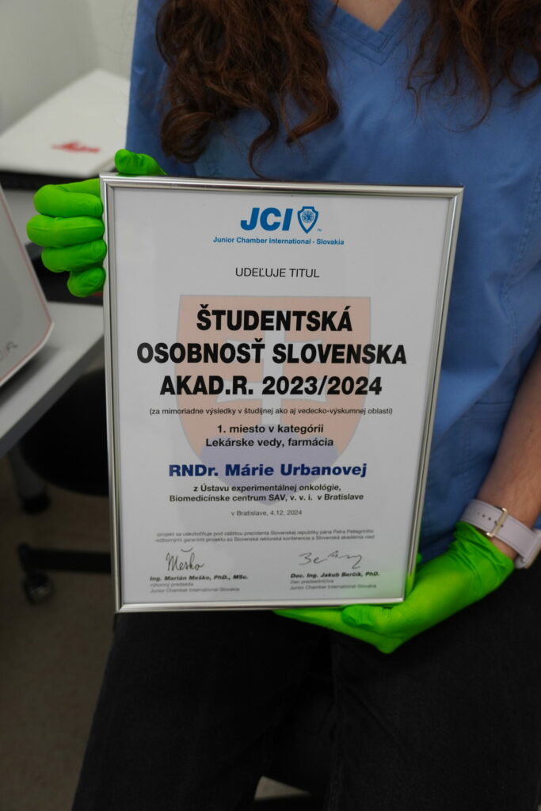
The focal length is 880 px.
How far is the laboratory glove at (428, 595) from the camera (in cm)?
66.6
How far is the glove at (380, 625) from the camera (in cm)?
66.6
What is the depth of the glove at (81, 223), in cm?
57.4
